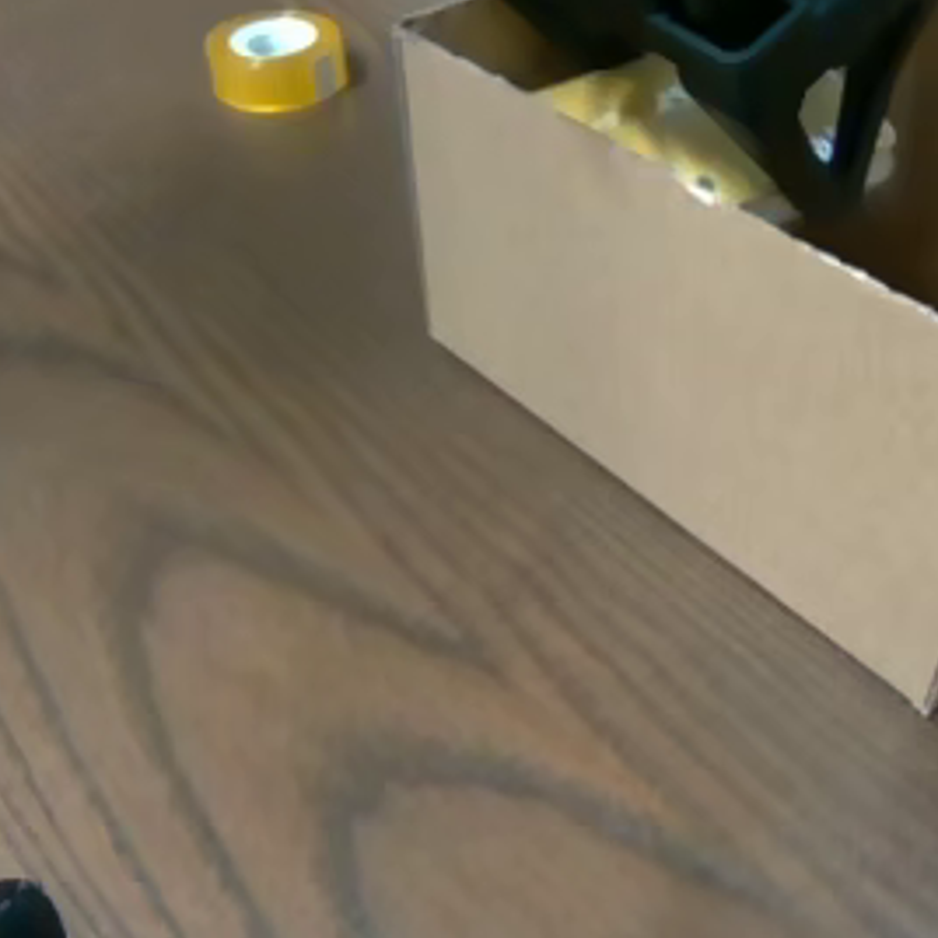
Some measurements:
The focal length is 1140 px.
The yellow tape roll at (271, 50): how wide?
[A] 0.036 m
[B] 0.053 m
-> B
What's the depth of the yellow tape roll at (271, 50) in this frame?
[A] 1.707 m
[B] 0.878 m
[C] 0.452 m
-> C
